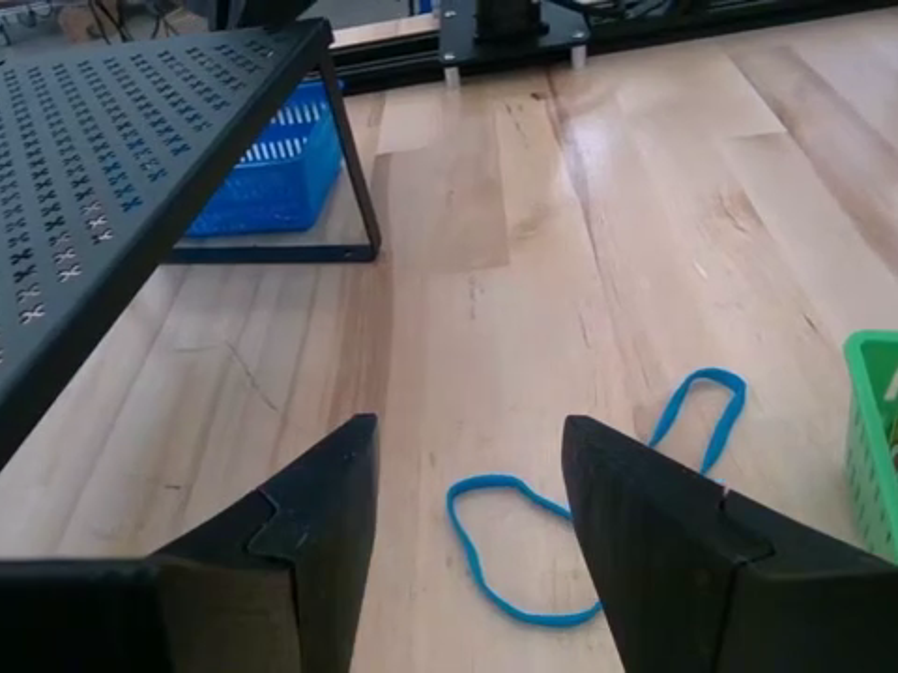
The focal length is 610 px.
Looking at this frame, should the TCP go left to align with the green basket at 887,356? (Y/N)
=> N.
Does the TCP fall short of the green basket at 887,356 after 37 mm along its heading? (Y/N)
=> Y.
